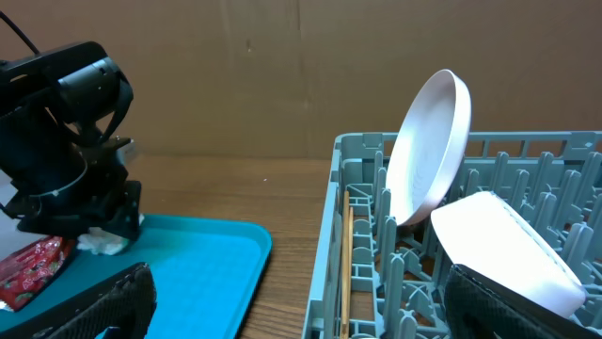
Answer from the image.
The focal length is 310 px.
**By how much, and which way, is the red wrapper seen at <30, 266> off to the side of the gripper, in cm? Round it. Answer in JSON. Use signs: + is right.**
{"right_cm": -31}

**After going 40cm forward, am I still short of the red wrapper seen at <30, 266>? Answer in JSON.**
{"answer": false}

